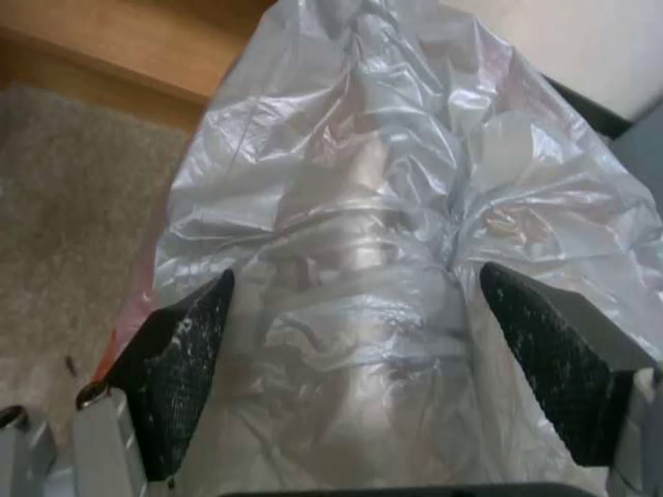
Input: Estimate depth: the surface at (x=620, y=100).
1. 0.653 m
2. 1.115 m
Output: 1
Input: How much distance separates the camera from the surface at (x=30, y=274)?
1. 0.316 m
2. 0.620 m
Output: 1
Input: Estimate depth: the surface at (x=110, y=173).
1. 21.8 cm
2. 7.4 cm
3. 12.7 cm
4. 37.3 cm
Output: 4
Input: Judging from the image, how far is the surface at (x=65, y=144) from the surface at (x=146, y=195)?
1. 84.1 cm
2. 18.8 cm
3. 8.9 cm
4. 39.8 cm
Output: 3
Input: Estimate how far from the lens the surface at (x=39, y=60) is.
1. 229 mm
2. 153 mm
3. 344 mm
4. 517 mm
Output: 3
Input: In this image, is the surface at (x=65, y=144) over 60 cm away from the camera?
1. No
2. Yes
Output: 1
